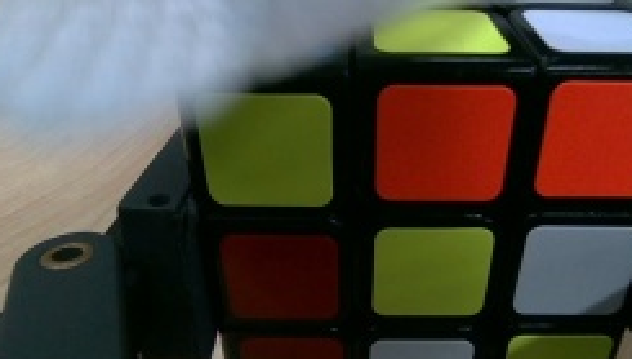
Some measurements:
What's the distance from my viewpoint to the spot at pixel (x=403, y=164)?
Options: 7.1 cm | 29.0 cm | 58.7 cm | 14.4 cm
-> 7.1 cm
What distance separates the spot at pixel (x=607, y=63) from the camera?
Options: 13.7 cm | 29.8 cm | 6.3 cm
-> 6.3 cm
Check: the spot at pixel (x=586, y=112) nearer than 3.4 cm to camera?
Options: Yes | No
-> No
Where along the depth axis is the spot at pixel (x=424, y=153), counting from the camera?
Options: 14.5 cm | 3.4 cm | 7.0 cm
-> 7.0 cm
